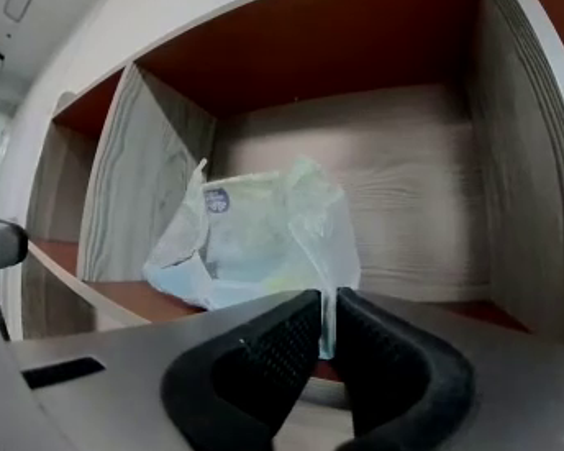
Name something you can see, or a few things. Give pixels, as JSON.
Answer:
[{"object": "pack", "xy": [253, 235]}]

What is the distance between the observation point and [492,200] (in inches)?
5.88

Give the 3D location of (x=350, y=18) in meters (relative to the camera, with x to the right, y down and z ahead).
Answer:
(0.045, -0.146, 0.133)

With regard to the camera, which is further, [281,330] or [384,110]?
[384,110]

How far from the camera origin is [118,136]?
206 mm

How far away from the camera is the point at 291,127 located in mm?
261

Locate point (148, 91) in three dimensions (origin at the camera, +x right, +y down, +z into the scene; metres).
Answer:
(-0.144, -0.131, 0.222)

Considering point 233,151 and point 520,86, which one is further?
point 233,151

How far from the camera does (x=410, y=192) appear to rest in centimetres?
20.0

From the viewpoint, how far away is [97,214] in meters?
0.198

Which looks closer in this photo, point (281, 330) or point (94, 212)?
point (281, 330)

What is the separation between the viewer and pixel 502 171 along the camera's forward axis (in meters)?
0.123

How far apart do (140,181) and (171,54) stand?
0.409ft

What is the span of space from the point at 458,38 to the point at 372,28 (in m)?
0.071

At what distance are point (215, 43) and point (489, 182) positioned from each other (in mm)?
256

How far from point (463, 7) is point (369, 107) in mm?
129

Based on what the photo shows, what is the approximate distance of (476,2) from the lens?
0.090m

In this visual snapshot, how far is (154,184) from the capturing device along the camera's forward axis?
0.246m
